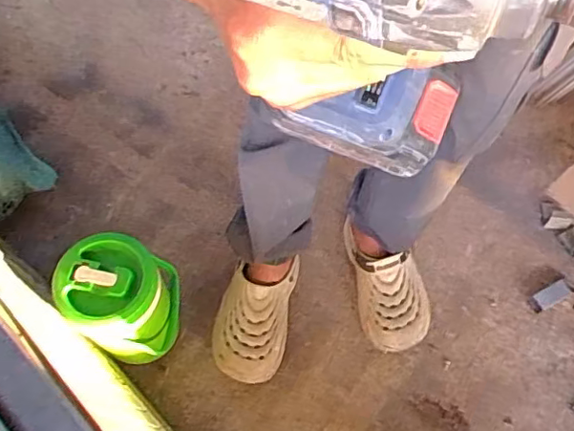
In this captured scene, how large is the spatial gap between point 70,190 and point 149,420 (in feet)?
1.486

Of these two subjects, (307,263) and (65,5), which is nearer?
(307,263)

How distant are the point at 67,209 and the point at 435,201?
62.2 centimetres

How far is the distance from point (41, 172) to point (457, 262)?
75.4 centimetres

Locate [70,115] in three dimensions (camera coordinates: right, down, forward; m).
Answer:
(-0.414, -0.191, 1.117)

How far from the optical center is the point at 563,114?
1.177 meters

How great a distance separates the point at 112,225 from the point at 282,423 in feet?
1.459

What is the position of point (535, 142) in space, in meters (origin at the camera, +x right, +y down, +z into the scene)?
(0.496, -0.145, 1.162)

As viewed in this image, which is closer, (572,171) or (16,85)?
(572,171)

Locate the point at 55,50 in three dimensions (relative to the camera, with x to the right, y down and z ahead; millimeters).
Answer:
(-466, -333, 1180)

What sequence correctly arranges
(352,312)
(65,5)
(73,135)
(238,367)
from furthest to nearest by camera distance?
(65,5)
(73,135)
(352,312)
(238,367)

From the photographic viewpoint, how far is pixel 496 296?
102.7 centimetres

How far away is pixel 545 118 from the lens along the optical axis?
1.177 m

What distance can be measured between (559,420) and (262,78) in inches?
35.30

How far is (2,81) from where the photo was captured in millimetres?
1108

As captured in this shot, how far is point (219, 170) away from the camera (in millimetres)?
1108

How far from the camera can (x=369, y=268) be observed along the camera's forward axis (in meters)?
0.947

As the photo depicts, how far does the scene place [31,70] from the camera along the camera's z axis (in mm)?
1145

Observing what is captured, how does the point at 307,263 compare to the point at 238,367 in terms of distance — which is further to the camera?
the point at 307,263

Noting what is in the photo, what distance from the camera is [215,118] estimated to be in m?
1.149

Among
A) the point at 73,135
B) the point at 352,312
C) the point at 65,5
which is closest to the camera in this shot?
the point at 352,312

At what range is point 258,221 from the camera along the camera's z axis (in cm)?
81.3

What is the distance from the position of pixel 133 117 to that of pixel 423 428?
0.771m
